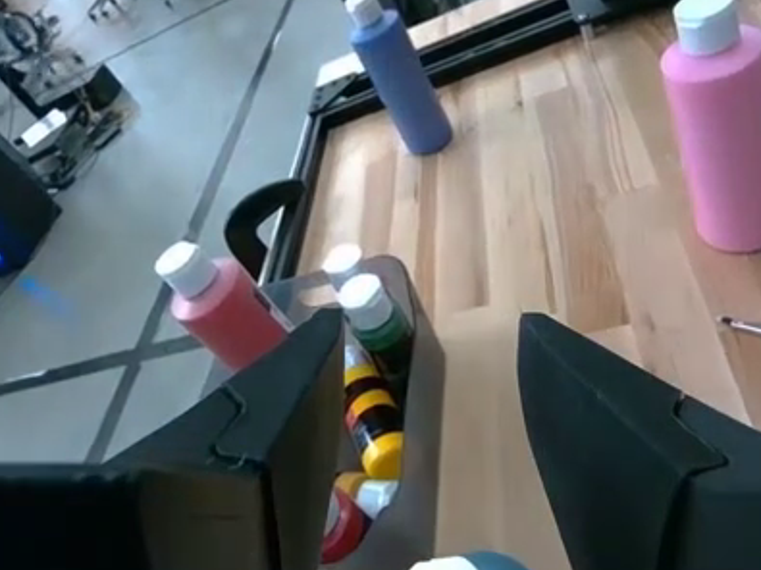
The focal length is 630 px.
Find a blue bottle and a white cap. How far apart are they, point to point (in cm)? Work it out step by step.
Blue bottle: at (384, 47), depth ≈ 55.3 cm
White cap: at (706, 12), depth ≈ 30.0 cm
Gap across the image ≈ 16.5 cm
Depth gap = 55.3 − 30.0 = 25.3 cm
Distance = √(gap across the image² + depth gap²) = √(16.5² + 25.3²) = 30.2 cm
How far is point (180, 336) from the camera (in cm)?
213.5
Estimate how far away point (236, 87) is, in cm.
358.4
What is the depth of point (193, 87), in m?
3.918
